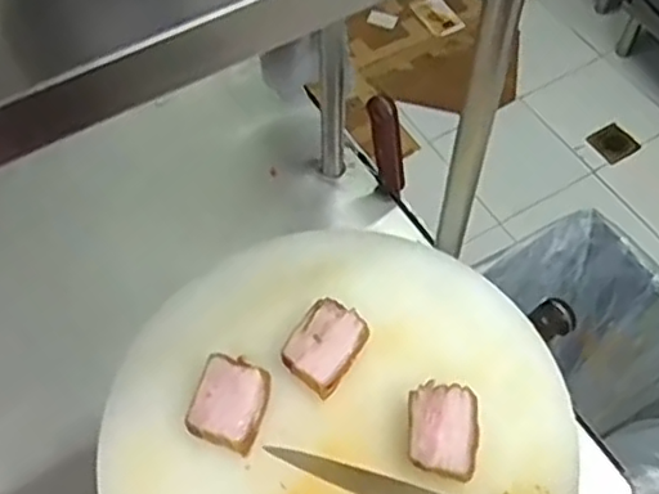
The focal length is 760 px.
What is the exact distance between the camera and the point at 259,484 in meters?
0.565

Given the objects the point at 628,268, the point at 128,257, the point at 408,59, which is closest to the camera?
the point at 128,257

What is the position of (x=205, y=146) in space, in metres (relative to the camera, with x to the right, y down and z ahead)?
(-0.139, -0.113, 0.848)

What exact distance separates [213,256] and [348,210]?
16.0 cm

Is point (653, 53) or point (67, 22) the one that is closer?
point (67, 22)

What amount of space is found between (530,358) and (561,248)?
51.3cm

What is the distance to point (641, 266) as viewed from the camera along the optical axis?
1020 mm

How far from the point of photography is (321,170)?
84.9 cm

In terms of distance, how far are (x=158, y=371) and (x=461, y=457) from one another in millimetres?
243

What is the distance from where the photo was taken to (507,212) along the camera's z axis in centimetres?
180.6

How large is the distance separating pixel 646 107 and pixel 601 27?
0.332 m

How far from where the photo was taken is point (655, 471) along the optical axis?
871 millimetres

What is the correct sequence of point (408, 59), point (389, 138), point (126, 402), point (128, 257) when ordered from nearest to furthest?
point (126, 402) < point (389, 138) < point (128, 257) < point (408, 59)

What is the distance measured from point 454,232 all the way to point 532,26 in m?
1.603

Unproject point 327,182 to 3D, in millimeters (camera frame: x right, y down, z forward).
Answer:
(-2, -73, 848)

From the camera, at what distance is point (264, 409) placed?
0.581m

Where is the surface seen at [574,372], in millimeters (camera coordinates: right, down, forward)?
(374, 191, 1148)

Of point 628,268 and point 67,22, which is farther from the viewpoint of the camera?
point 628,268

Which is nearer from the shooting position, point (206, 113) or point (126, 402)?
point (126, 402)

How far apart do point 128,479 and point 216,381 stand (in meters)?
0.095

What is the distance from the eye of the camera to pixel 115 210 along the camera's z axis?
84.5cm

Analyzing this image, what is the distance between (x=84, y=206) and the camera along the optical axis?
0.841 metres

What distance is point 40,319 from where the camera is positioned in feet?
2.676
